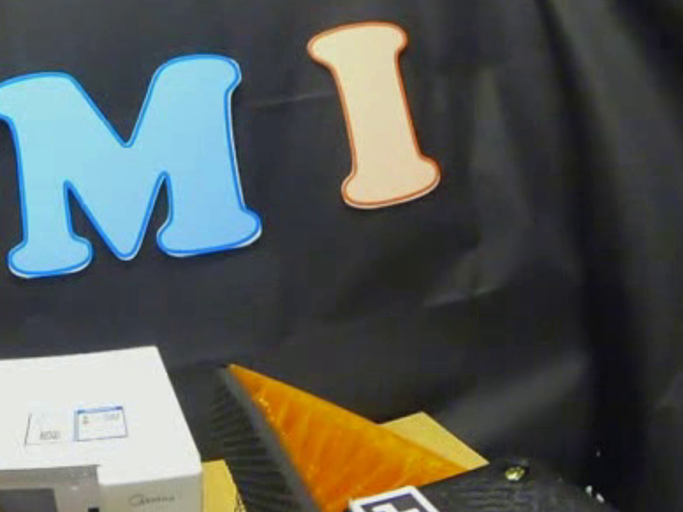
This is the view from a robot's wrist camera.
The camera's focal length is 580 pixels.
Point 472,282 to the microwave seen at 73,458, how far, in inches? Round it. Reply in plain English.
The microwave seen at 73,458 lies at a distance from point 472,282 of about 27 in.
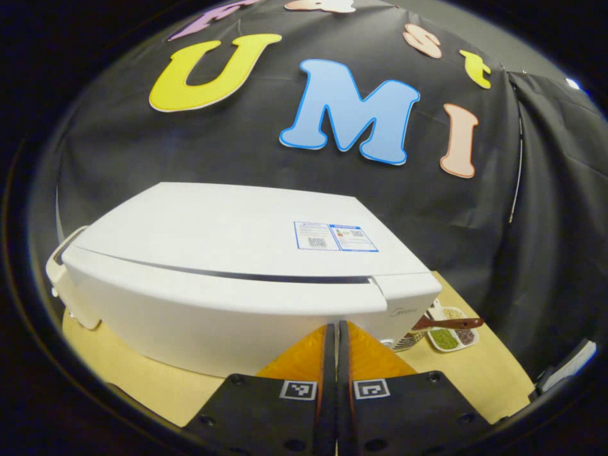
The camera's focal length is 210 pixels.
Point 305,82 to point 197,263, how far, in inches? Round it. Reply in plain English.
Point 197,263 lies at a distance from point 305,82 of about 19 in.
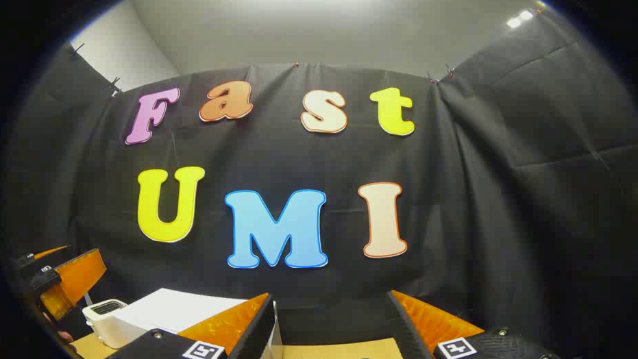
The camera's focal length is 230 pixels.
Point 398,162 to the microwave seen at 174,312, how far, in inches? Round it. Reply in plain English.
The microwave seen at 174,312 lies at a distance from point 398,162 of about 37 in.
